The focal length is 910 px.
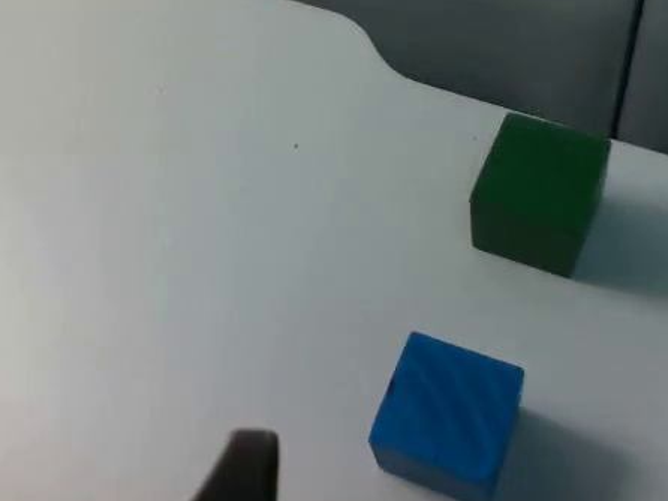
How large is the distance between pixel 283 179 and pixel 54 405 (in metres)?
0.17

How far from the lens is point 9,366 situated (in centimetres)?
46.4

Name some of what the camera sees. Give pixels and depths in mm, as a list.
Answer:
- green cube (536, 191): 412 mm
- blue cube (447, 414): 365 mm

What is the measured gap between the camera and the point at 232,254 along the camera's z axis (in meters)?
0.48

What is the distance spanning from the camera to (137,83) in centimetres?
54.6

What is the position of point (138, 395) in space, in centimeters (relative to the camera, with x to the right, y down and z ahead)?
(-9.6, 7.1, 44.5)

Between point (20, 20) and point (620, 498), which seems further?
point (20, 20)

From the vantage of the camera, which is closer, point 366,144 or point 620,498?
point 620,498

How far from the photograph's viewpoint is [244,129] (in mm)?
517

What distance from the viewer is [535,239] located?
1.386 feet

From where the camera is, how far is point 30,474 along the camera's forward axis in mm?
433

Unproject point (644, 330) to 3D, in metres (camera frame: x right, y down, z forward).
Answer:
(0.142, 0.037, 0.424)

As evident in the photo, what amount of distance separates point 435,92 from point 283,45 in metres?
0.10

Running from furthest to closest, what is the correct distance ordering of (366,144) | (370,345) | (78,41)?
(78,41) → (366,144) → (370,345)

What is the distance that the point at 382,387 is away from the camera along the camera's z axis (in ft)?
1.41

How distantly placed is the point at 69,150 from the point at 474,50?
0.26m

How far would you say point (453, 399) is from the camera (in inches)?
14.46

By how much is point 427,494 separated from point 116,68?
0.32 m
